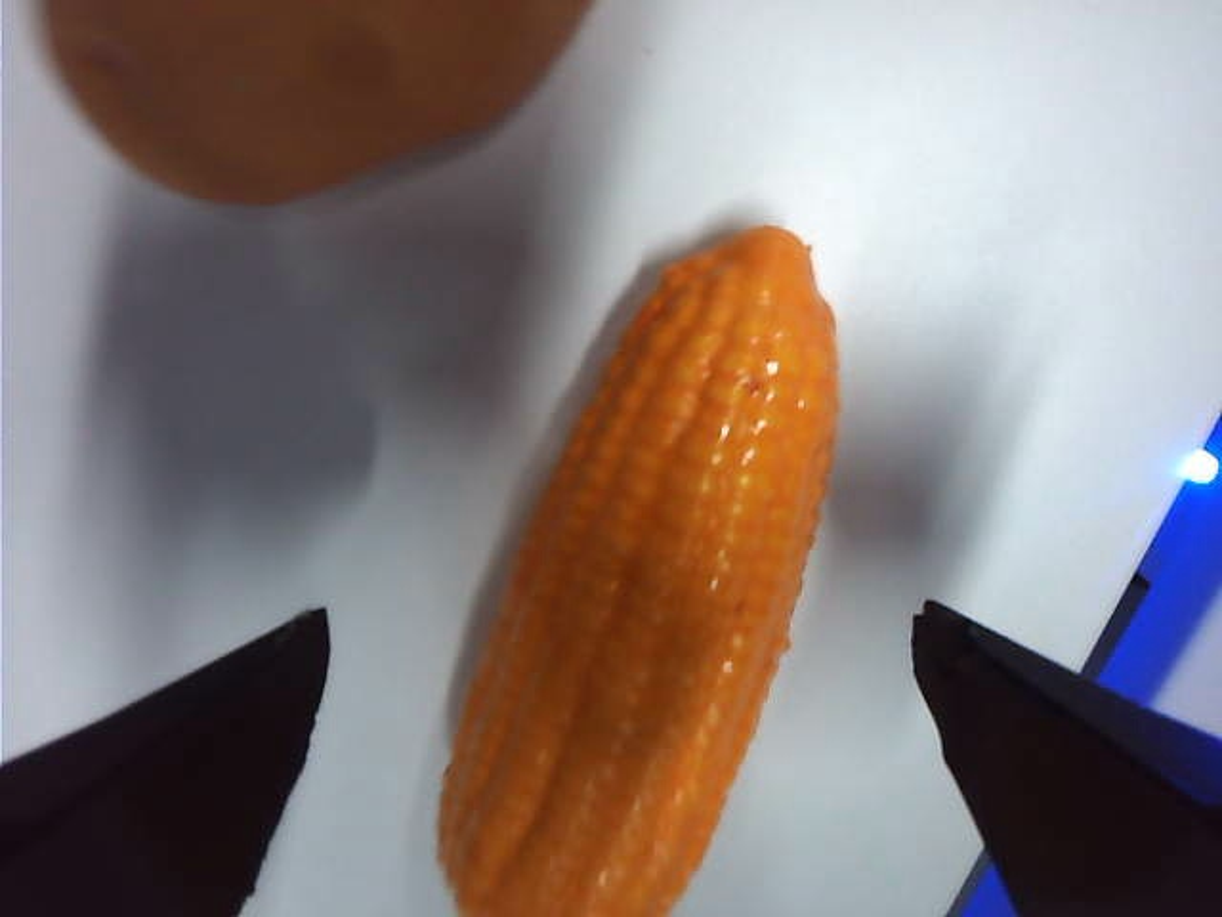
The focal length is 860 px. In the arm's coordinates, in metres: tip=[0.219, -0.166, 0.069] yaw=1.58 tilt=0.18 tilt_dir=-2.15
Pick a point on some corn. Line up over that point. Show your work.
Corn: pixel (652, 591)
Going straight down, the gripper lands at: (635, 605)
Offset right in the image ≈ 0.003 m
Offset up in the image ≈ 0.002 m
Image right, in the arm's axes = (cos(yaw), sin(yaw)) = (cos(1.58), sin(1.58)) = (-0.009, 1.000)
Image up, in the arm's axes = (-sin(yaw), cos(yaw)) = (-1.000, -0.009)
Move = offset right · image right + offset up · image up = 0.003 · (-0.009, 1.000) + 0.002 · (-1.000, -0.009) = (-0.002, 0.003) m
Goal = tip + move = (0.219, -0.166) + (-0.002, 0.003) = (0.217, -0.163) m
Length of the move = √((-0.002)² + 0.003²) = 0.004 m
Lined up before the move (within 0.02 m)? 0.004 < 0.02, so yes
